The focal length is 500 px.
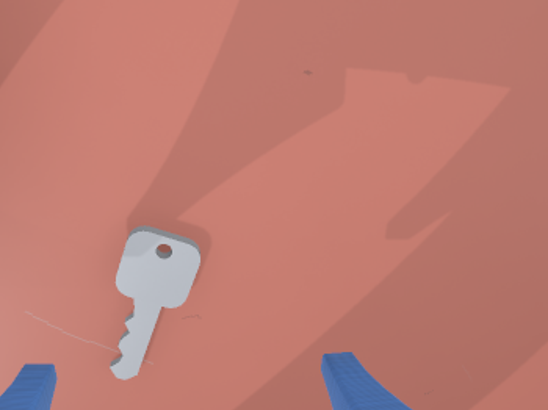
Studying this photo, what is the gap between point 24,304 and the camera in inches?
4.79

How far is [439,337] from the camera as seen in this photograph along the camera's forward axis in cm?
14.5

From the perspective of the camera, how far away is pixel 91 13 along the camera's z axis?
0.333ft

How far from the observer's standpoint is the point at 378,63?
0.115 meters

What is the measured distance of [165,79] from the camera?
0.109m

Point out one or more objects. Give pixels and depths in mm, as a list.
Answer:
- key (151, 288): 122 mm

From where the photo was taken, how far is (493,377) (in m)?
0.156

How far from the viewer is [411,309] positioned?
0.459ft

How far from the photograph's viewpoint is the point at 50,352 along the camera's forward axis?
128 mm
